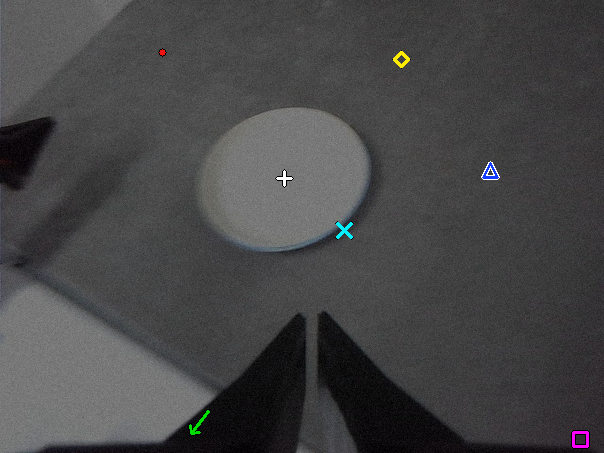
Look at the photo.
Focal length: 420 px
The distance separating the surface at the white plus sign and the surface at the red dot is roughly 15 inches.
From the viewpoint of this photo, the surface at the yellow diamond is 24 inches away.
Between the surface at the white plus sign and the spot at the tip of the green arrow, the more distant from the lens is the surface at the white plus sign.
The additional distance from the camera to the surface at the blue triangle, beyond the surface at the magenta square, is 6 inches.
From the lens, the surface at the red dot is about 29 inches away.
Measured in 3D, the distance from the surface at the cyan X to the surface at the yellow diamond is 11 inches.
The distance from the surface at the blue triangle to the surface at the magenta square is 11 inches.
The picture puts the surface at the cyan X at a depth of 19 inches.
